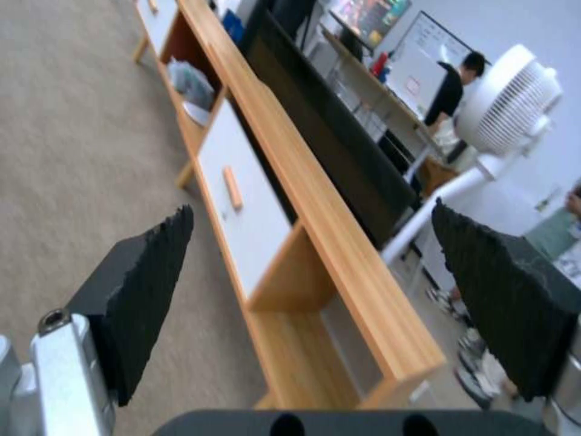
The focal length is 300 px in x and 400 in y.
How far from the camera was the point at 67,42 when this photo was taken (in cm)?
116.8

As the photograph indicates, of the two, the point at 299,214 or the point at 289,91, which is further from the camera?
the point at 289,91

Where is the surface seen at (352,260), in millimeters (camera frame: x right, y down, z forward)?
(139, 72, 677)

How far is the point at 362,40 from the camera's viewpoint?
225.4cm

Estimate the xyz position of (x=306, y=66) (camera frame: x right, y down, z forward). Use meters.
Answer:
(0.059, -0.465, 1.201)

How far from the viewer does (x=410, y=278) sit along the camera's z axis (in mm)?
2658

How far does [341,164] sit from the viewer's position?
1018mm

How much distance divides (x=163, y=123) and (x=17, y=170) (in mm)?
645

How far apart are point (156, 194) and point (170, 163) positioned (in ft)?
0.66

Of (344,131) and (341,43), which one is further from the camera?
(341,43)

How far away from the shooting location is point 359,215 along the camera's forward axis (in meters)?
0.94

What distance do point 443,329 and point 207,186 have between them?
221.9 cm

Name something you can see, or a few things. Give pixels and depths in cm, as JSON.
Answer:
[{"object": "white fan", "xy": [509, 99], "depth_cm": 93.6}]

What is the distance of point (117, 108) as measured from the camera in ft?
3.72

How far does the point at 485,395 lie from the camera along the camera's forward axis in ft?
6.21

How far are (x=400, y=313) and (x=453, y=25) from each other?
372.0 centimetres

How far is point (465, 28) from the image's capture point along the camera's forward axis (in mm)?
3349

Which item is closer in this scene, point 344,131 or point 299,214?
point 299,214
